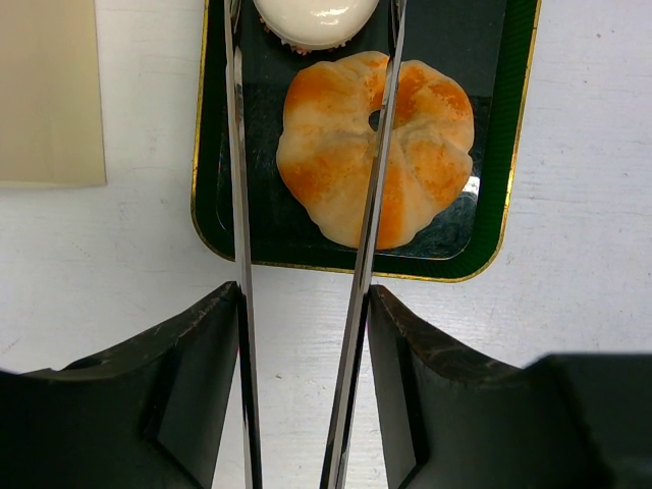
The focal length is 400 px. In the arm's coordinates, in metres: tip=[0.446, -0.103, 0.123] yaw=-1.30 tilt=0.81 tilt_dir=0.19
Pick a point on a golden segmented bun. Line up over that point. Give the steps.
Golden segmented bun: pixel (324, 155)
Where the gripper would land: (298, 266)
Offset right in the picture ≈ 0.012 m
Offset up in the picture ≈ 0.060 m
Picture right, in the arm's axes = (cos(yaw), sin(yaw)) = (cos(-1.30), sin(-1.30)) = (0.267, -0.964)
Picture up, in the arm's axes = (-sin(yaw), cos(yaw)) = (0.964, 0.267)
Move = offset right · picture right + offset up · picture up = 0.012 · (0.267, -0.964) + 0.060 · (0.964, 0.267) = (0.061, 0.004) m
Target = tip + move = (0.446, -0.103) + (0.061, 0.004) = (0.507, -0.099) m
Length of the move = √(0.061² + 0.004²) = 0.061 m
Already lined up (within 0.02 m)? 0.061 ≥ 0.02, so no
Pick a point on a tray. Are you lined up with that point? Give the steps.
Tray: pixel (479, 41)
Where the gripper would land: (298, 266)
Offset right in the picture ≈ 0.109 m
Offset up in the picture ≈ 0.134 m
Picture right, in the arm's axes = (cos(yaw), sin(yaw)) = (cos(-1.30), sin(-1.30)) = (0.267, -0.964)
Picture up, in the arm's axes = (-sin(yaw), cos(yaw)) = (0.964, 0.267)
Move = offset right · picture right + offset up · picture up = 0.109 · (0.267, -0.964) + 0.134 · (0.964, 0.267) = (0.158, -0.069) m
Target = tip + move = (0.446, -0.103) + (0.158, -0.069) = (0.604, -0.172) m
Length of the move = √(0.158² + (-0.069)²) = 0.172 m
Lined up (within 0.02 m)? 0.172 ≥ 0.02, so no
